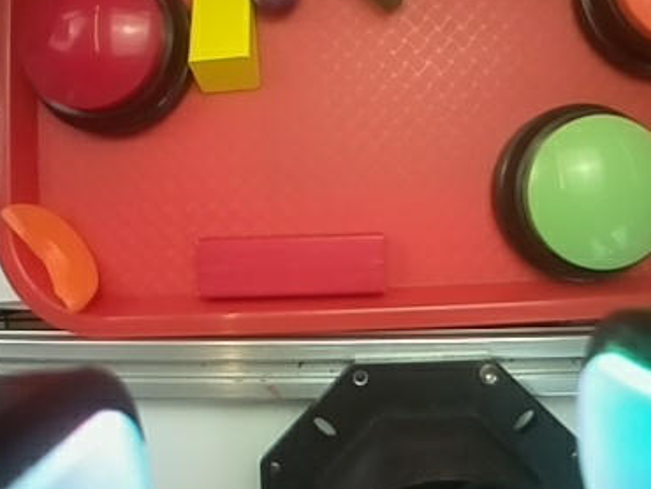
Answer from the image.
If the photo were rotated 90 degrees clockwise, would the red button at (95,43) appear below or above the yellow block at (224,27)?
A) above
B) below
A) above

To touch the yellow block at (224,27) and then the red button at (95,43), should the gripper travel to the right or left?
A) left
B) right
A) left

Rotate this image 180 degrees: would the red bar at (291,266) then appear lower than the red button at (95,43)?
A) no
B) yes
A) no

